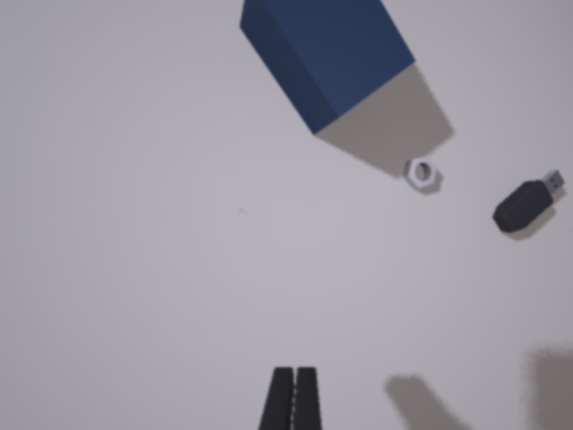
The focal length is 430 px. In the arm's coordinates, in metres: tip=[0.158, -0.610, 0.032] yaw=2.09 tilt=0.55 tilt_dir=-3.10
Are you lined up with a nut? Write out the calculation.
Nut: at (427, 167)
Going straight down, the gripper lands at: (267, 325)
Offset right in the image ≈ 0.073 m
Offset up in the image ≈ 0.070 m
Image right, in the arm's axes = (cos(yaw), sin(yaw)) = (cos(2.09), sin(2.09)) = (-0.496, 0.868)
Image up, in the arm's axes = (-sin(yaw), cos(yaw)) = (-0.868, -0.496)
Move = offset right × image right + offset up × image up = 0.073 × (-0.496, 0.868) + 0.070 × (-0.868, -0.496) = (-0.097, 0.029) m
Goal = tip + move = (0.158, -0.610) + (-0.097, 0.029) = (0.061, -0.581) m
Distance to move = √((-0.097)² + 0.029²) = 0.101 m
Lined up (within 0.02 m)? 0.101 ≥ 0.02, so no
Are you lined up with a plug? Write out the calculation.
Plug: at (527, 203)
Going straight down, the gripper lands at: (267, 325)
Offset right in the image ≈ 0.123 m
Offset up in the image ≈ 0.053 m
Image right, in the arm's axes = (cos(yaw), sin(yaw)) = (cos(2.09), sin(2.09)) = (-0.496, 0.868)
Image up, in the arm's axes = (-sin(yaw), cos(yaw)) = (-0.868, -0.496)
Move = offset right × image right + offset up × image up = 0.123 × (-0.496, 0.868) + 0.053 × (-0.868, -0.496) = (-0.107, 0.080) m
Goal = tip + move = (0.158, -0.610) + (-0.107, 0.080) = (0.051, -0.530) m
Distance to move = √((-0.107)² + 0.080²) = 0.134 m
Lined up (within 0.02 m)? 0.134 ≥ 0.02, so no
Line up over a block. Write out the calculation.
Block: at (322, 29)
Going straight down, the gripper lands at: (267, 325)
Offset right in the image ≈ 0.015 m
Offset up in the image ≈ 0.110 m
Image right, in the arm's axes = (cos(yaw), sin(yaw)) = (cos(2.09), sin(2.09)) = (-0.496, 0.868)
Image up, in the arm's axes = (-sin(yaw), cos(yaw)) = (-0.868, -0.496)
Move = offset right × image right + offset up × image up = 0.015 × (-0.496, 0.868) + 0.110 × (-0.868, -0.496) = (-0.103, -0.042) m
Goal = tip + move = (0.158, -0.610) + (-0.103, -0.042) = (0.055, -0.652) m
Distance to move = √((-0.103)² + (-0.042)²) = 0.111 m
Already lined up (within 0.02 m)? 0.111 ≥ 0.02, so no
